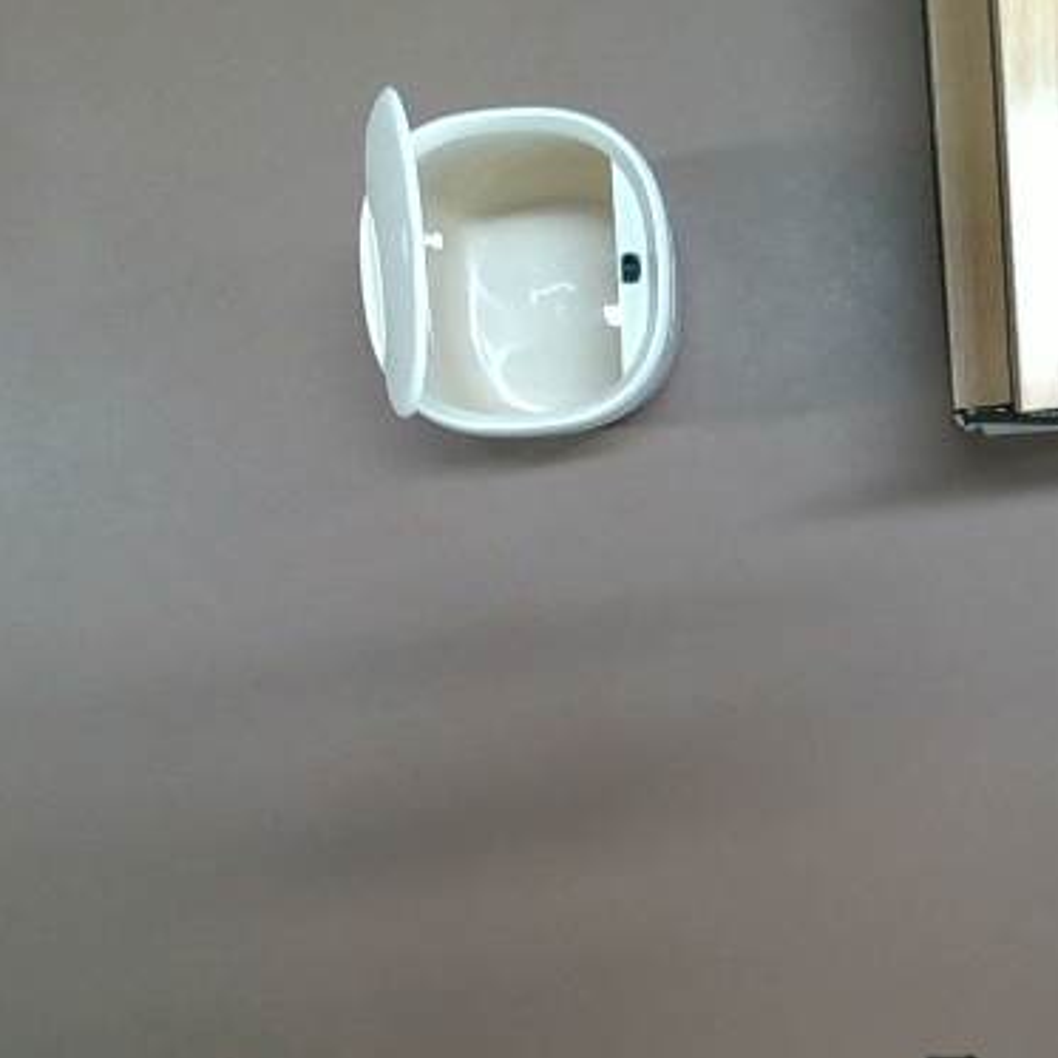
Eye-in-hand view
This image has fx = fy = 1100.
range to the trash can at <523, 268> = 583 mm
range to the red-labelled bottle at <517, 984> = can't see any red-labelled bottle
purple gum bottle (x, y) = purple gum bottle not visible
